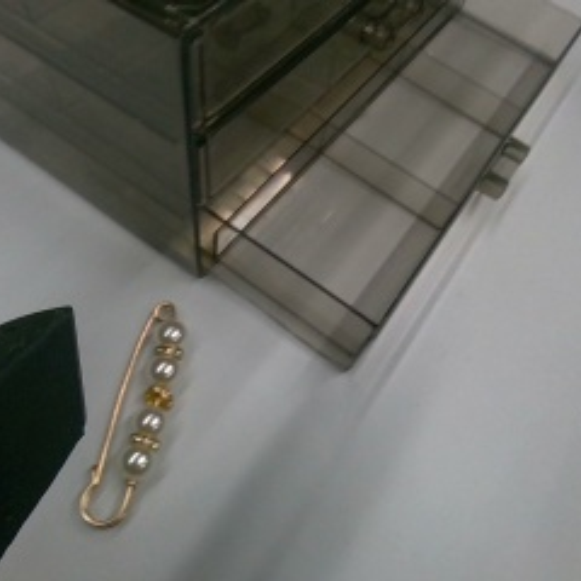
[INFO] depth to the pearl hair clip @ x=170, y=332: 0.182 meters
